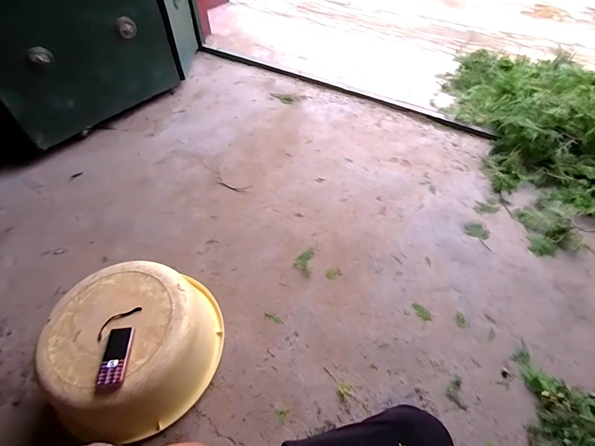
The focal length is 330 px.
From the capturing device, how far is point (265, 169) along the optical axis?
135.4 centimetres

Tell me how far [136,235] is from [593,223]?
160.2 centimetres

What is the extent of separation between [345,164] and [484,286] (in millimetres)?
653

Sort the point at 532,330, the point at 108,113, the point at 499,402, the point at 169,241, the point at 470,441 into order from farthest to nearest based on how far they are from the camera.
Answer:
1. the point at 108,113
2. the point at 169,241
3. the point at 532,330
4. the point at 499,402
5. the point at 470,441

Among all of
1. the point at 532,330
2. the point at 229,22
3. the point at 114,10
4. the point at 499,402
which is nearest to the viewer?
the point at 499,402

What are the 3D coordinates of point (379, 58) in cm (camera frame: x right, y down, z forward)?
(45.0, -91.1, 180.3)

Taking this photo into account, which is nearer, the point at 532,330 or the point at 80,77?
the point at 532,330

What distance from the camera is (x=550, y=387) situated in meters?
0.830

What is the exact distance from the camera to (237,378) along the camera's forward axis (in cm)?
85.8

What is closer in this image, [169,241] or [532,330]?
[532,330]

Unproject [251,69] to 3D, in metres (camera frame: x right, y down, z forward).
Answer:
(-0.244, -0.822, 1.749)

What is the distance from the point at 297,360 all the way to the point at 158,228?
0.687 meters

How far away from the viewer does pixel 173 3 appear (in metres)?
1.496

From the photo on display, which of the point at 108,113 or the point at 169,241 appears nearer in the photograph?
the point at 169,241

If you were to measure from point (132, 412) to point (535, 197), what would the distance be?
4.710ft

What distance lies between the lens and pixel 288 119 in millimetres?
1491

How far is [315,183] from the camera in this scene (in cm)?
132.9

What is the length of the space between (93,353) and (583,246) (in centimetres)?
146.8

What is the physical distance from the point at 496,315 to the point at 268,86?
1.383m

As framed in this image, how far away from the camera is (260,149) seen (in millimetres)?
1389

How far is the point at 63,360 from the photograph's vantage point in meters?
0.727

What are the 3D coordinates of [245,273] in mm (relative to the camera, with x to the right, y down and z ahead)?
(-169, 164, 1056)

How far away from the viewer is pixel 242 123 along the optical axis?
1479 mm
